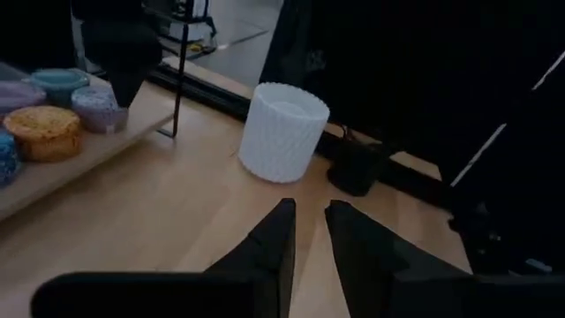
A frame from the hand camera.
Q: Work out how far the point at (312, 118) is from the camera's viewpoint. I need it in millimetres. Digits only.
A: 415
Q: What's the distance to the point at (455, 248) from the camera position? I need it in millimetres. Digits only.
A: 466
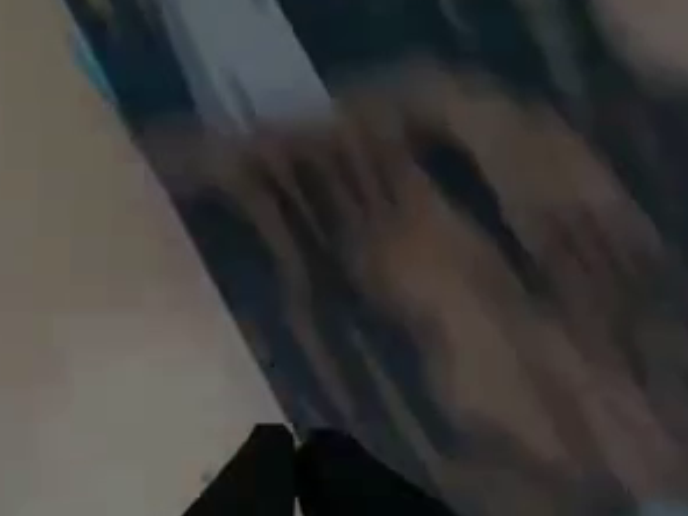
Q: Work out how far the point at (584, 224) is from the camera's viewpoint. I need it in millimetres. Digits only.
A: 171
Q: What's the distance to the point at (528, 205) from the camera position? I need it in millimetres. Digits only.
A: 170
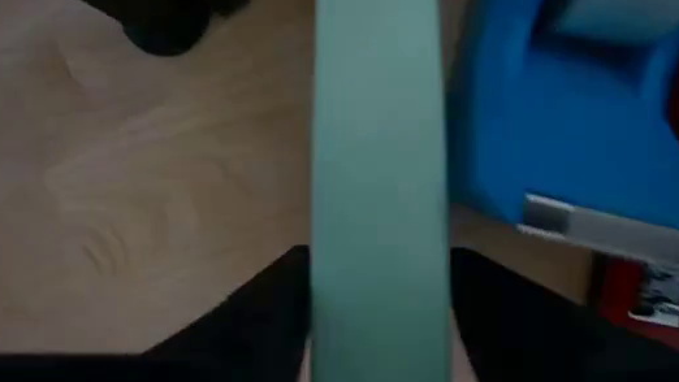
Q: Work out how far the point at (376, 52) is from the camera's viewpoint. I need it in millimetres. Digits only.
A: 89
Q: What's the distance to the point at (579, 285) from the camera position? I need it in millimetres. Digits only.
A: 134
